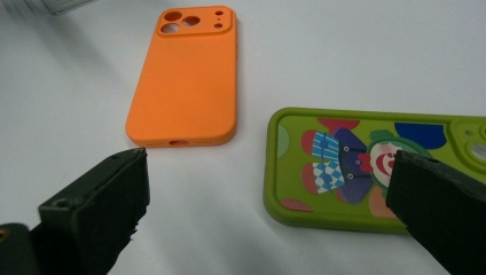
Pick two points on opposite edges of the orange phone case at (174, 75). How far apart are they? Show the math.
Real span ≈ 7.4 cm
Endpoints: (141, 75), (235, 77)
Span in pixels = √((235 - 141)² + (77 - 75)²) = 94 px
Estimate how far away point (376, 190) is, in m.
0.135
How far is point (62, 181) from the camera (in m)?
0.159
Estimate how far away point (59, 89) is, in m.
0.205
